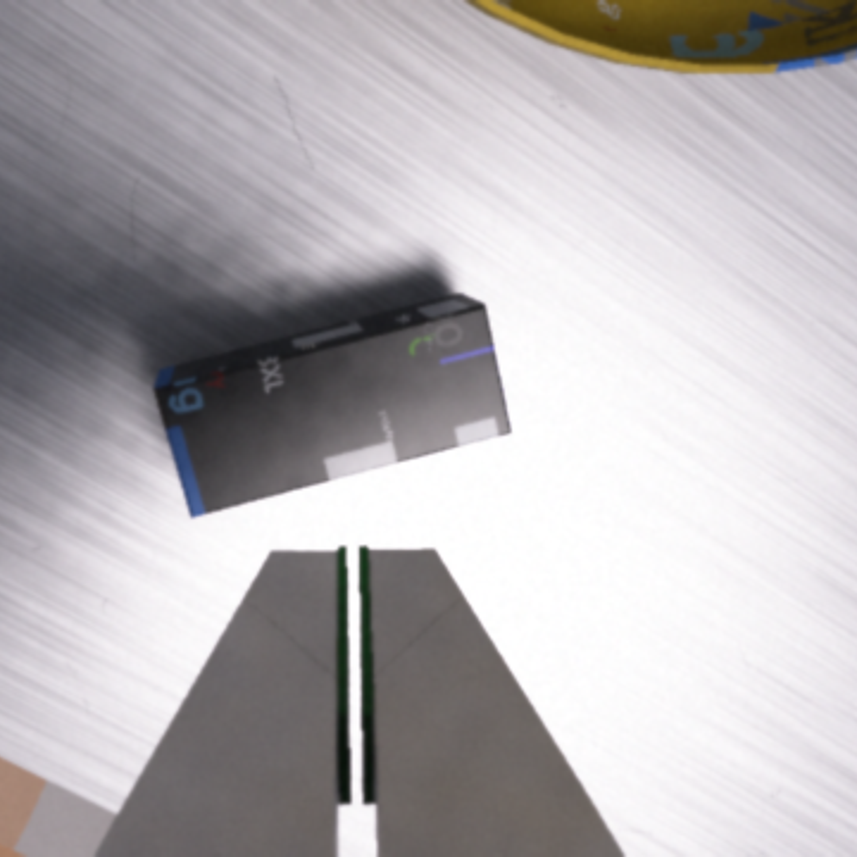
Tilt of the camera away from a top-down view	16°
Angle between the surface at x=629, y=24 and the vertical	40°
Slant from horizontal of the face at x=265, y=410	0°
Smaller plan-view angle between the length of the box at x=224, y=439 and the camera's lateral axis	13°
